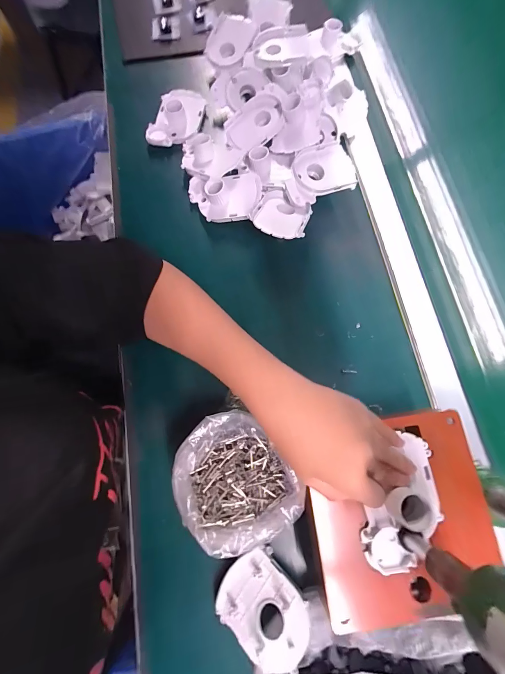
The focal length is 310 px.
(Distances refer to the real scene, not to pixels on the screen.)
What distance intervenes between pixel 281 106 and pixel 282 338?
313 mm

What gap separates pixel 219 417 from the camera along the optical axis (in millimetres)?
283

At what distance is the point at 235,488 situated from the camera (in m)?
0.28

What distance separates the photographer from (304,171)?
386 mm

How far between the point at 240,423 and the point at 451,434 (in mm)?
197

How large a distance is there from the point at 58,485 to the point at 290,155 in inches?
16.82

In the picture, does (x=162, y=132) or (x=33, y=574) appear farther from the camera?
(x=162, y=132)

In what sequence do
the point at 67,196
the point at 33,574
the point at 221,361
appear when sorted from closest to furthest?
the point at 33,574 < the point at 221,361 < the point at 67,196

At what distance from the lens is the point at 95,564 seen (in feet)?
0.78

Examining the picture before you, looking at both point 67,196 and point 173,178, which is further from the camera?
point 67,196

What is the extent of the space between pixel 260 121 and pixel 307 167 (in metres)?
0.10

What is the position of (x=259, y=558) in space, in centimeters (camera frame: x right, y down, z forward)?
(0.7, 21.4, 32.3)

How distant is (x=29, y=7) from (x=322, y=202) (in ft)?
3.41

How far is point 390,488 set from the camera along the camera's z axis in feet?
0.91

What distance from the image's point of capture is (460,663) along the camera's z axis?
32.2 centimetres

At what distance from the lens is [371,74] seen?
44.7 cm

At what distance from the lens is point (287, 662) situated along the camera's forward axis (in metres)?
0.28

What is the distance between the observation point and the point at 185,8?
46.3 centimetres

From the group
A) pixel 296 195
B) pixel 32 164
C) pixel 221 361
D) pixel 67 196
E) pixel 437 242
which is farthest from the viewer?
pixel 67 196

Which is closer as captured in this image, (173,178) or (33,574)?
(33,574)

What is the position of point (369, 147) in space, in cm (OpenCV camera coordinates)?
(18.9, -30.5, 47.1)

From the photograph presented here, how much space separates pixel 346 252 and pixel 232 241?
15.1cm

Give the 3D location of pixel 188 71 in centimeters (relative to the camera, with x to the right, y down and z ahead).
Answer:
(-10.7, -44.7, 48.0)
